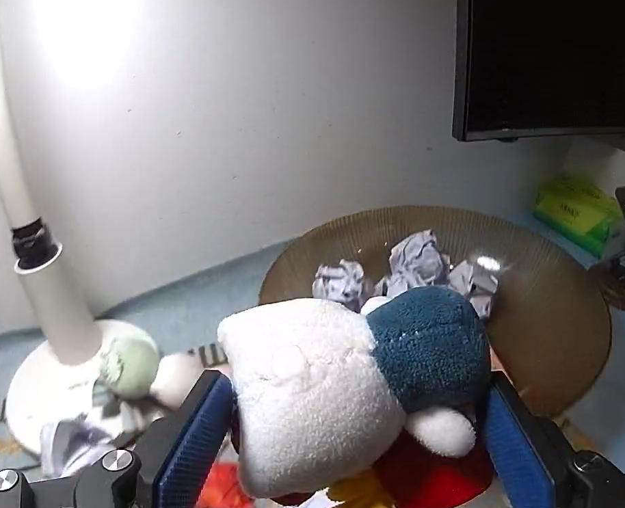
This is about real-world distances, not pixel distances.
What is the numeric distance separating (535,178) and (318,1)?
15.46 inches

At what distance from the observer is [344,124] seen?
0.403 m

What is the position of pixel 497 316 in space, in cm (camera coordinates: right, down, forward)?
(16.8, 5.7, 35.5)

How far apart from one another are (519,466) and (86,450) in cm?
24.1

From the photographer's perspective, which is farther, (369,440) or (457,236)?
(457,236)

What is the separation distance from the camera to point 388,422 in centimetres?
10.2

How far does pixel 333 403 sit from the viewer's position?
3.98 inches

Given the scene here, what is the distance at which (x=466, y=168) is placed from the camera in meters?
0.482

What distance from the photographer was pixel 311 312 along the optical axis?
12.0 centimetres

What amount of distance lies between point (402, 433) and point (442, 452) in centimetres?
1.5

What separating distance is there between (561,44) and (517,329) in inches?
10.71

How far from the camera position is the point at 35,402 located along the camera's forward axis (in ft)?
0.930

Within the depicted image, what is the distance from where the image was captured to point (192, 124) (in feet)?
1.154

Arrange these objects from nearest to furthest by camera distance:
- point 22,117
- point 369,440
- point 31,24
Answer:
point 369,440 → point 31,24 → point 22,117

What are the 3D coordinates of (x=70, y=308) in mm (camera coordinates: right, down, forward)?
(-202, 43, 305)

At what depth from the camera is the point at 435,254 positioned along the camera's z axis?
373 mm

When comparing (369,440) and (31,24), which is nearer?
(369,440)

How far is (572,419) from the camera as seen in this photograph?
0.257m

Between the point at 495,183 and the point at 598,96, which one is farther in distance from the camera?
the point at 495,183

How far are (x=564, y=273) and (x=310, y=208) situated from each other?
0.256m

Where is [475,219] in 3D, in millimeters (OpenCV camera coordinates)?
(160, -35, 392)

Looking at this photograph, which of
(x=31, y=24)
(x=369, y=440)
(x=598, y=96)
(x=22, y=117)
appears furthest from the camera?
(x=598, y=96)

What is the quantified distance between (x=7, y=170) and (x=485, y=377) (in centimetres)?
31.8
